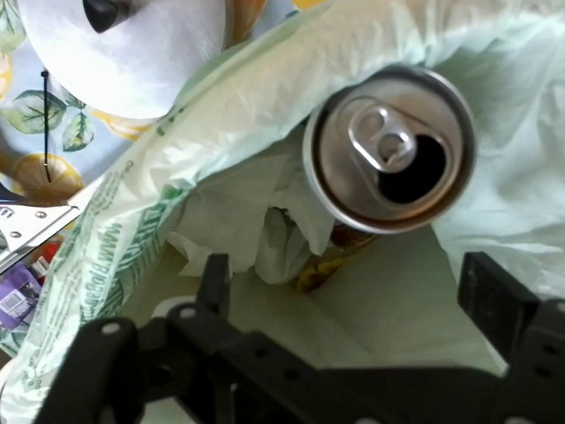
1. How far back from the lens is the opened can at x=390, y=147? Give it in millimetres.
The camera is 140 mm from the opened can at x=390, y=147.
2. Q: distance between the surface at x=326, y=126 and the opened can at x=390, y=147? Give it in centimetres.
The distance is about 2.1 cm.
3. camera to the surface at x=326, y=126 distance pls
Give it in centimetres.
Looks like 14.1 cm.
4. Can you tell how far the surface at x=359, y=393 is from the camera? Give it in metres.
The surface at x=359, y=393 sits about 0.085 m away.
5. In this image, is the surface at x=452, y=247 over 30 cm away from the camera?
no
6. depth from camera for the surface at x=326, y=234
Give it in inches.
The camera is 11.3 in from the surface at x=326, y=234.
